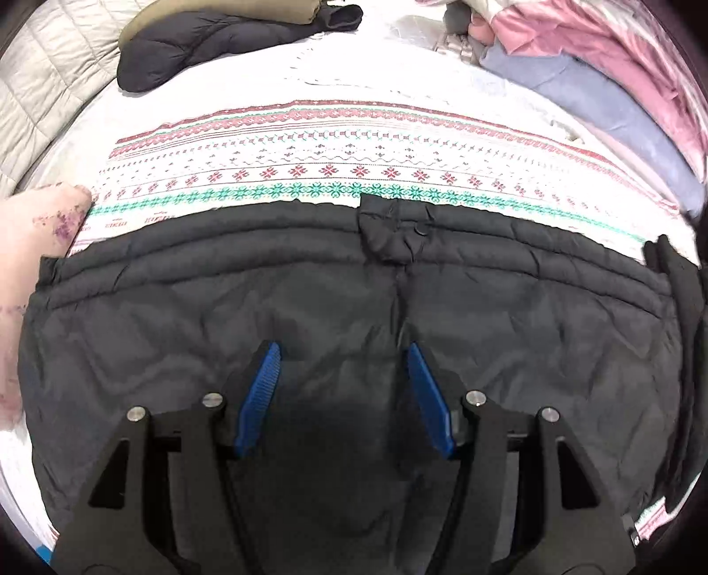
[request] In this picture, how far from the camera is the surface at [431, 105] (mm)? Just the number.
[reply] 277
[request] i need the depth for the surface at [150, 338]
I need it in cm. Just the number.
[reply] 13
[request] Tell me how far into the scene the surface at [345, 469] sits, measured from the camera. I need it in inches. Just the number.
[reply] 4
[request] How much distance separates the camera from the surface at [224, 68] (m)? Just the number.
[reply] 0.35
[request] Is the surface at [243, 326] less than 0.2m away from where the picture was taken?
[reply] yes
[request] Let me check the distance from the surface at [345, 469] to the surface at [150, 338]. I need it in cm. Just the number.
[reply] 13
